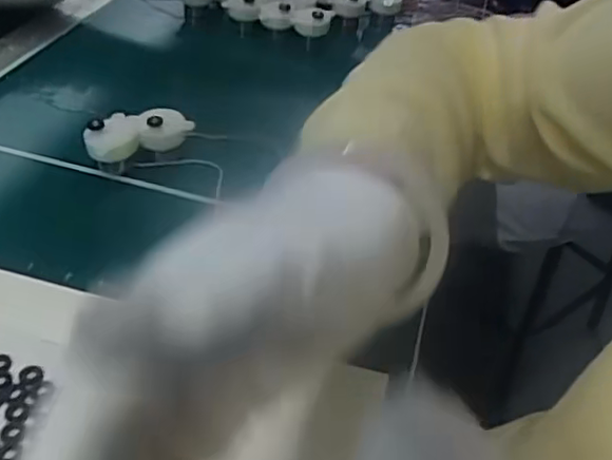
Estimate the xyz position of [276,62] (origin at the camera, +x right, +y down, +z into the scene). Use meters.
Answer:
(-0.026, -0.151, 0.586)

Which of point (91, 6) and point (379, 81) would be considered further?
point (91, 6)

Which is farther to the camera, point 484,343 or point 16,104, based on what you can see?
point 484,343

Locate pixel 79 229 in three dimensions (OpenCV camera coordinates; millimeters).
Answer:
(-131, 0, 377)

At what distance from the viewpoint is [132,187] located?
1.340ft

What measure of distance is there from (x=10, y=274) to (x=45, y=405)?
0.093m

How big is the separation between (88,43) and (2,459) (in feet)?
1.349

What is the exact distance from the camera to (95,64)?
1.835 ft

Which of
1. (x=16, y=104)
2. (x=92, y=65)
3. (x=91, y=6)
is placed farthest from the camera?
(x=91, y=6)

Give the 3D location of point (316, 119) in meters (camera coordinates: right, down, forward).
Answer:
(0.004, -0.049, 0.290)

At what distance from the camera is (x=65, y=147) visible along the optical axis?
0.435m

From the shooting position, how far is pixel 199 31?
58.2 centimetres

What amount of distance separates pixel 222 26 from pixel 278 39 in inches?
2.06

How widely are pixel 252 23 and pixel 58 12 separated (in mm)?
179

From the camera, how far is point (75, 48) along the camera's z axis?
1.849 ft

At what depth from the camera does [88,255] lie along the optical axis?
36.0 centimetres

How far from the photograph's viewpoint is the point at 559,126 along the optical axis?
300 mm

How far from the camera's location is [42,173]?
421 mm

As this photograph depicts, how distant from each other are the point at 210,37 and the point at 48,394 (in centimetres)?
38.3

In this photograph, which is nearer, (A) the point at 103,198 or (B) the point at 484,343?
(A) the point at 103,198

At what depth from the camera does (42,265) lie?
1.169ft

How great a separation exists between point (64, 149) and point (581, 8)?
32.1cm

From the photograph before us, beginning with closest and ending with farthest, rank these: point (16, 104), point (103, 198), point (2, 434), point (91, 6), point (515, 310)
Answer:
point (2, 434) → point (103, 198) → point (16, 104) → point (91, 6) → point (515, 310)
